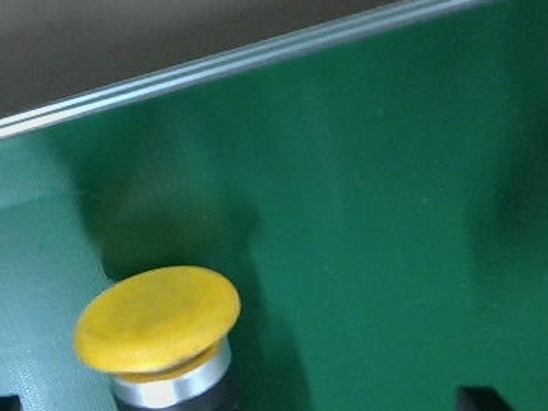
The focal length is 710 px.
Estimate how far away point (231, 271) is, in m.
0.178
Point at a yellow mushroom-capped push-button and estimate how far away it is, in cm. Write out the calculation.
Pixel: (153, 323)
Edges: (75, 346), (239, 297)
Span in pixels = √((239 - 75)² + (346 - 297)²) = 171 px
True span ≈ 4.1 cm
Depth = focal length × true span / span in pixels = 710 × 4.1 / 171 = 17.0 cm
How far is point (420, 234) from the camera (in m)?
0.174
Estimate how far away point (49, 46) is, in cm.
23.2
